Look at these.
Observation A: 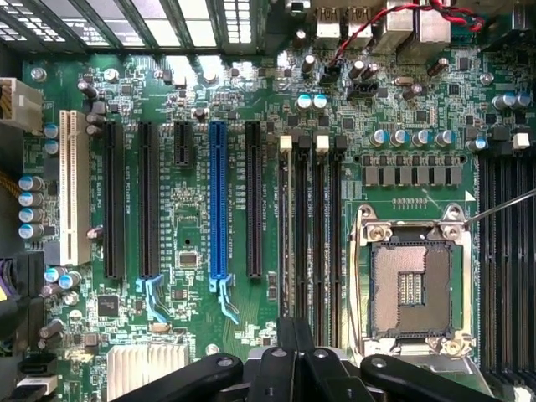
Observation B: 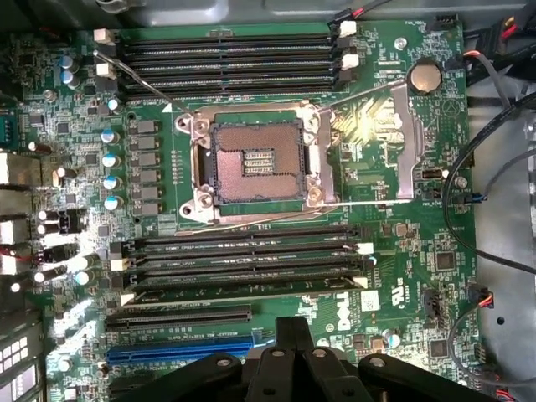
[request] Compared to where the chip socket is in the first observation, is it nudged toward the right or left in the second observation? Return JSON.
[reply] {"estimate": "left"}
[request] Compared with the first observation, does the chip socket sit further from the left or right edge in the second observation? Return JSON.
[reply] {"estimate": "right"}
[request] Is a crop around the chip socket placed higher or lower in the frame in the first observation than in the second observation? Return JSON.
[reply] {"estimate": "lower"}
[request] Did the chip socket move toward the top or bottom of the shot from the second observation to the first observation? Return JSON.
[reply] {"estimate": "bottom"}
